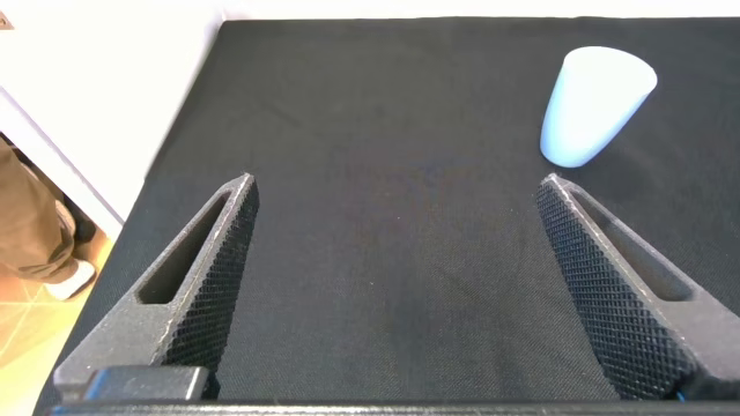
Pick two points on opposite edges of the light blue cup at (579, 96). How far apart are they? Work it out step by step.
Physical span ≈ 7.2 cm
Edge pixels: (557, 79), (619, 128)
Span in the image = √((619 − 557)² + (128 − 79)²) = 79 px
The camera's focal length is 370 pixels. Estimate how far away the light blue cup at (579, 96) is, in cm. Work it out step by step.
Distance = focal length × physical span / span in the image = 370 × 7.2 / 79 = 33.7 cm
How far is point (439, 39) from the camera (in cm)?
57.7
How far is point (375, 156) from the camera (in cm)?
41.5
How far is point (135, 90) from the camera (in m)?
0.412
